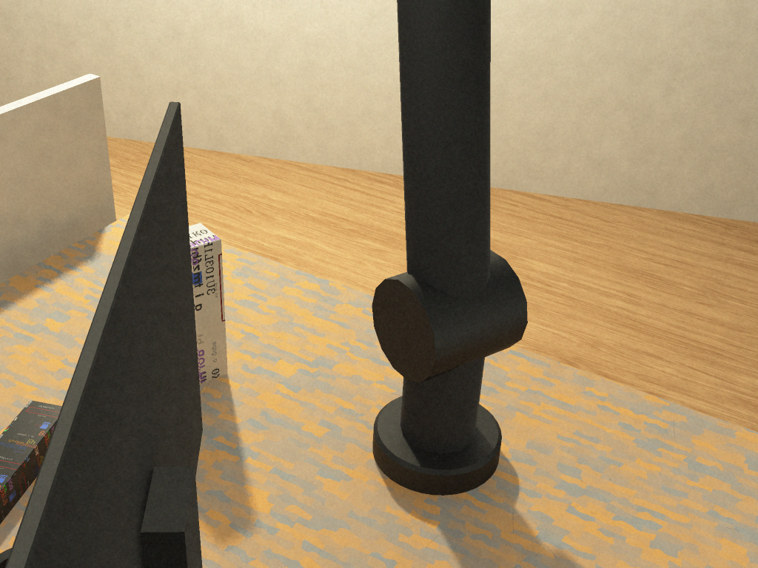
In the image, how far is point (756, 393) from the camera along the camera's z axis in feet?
7.669

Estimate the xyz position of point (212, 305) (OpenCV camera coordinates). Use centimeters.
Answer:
(-18.6, 2.4, 108.0)

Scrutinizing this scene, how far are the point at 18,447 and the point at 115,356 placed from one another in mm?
549

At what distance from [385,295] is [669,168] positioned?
2383 mm

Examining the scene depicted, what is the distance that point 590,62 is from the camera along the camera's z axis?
2.969m

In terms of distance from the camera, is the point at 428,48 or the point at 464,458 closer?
the point at 428,48

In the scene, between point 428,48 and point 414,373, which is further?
point 414,373

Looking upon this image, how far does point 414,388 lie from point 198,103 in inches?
100.93

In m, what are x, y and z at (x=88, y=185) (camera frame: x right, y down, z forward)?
(-0.438, -0.149, 1.452)

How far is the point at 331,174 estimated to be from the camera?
10.783 ft

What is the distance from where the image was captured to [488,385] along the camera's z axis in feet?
3.754

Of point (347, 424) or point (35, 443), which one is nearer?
point (35, 443)

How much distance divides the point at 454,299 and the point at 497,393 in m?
0.277

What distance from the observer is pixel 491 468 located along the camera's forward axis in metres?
0.997

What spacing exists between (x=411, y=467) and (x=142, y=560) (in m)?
0.437

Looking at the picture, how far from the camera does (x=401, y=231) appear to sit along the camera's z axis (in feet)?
9.719

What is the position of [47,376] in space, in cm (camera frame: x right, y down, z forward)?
(-38.7, 10.8, 112.3)

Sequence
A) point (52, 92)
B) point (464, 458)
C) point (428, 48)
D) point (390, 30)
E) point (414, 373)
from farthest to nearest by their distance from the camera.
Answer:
point (390, 30) → point (52, 92) → point (464, 458) → point (414, 373) → point (428, 48)

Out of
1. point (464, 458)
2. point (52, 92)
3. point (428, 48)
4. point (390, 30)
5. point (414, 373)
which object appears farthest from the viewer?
point (390, 30)

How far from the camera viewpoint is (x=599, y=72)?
2978 mm

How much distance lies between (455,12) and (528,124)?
2381mm

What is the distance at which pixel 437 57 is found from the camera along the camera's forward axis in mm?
804

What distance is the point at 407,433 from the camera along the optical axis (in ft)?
3.273
